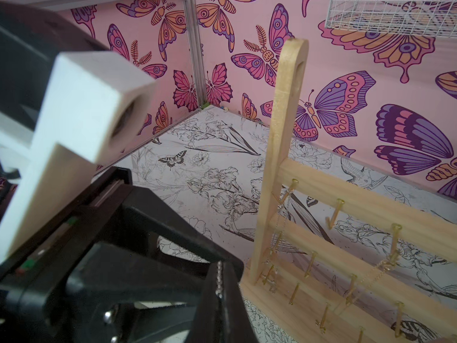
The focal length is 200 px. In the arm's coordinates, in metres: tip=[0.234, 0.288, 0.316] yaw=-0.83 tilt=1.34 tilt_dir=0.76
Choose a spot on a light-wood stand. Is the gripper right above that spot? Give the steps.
Light-wood stand: at (303, 317)
Spot straight below the gripper: below the image
Gap right in the image ~ 0.102 m
Gap up in the image ~ 0.057 m
Image right, in the arm's axes = (cos(yaw), sin(yaw)) = (cos(-0.83), sin(-0.83)) = (0.675, -0.738)
Image up, in the arm's axes = (-sin(yaw), cos(yaw)) = (0.738, 0.675)
Move = gap right * image right + gap up * image up = 0.102 * (0.675, -0.738) + 0.057 * (0.738, 0.675) = (0.111, -0.037) m
New position = tip + move = (0.234, 0.288) + (0.111, -0.037) = (0.345, 0.251) m
Length of the move = sqrt(0.111**2 + (-0.037)**2) = 0.117 m
Lined up (within 0.02 m)? 0.117 >= 0.02, so no
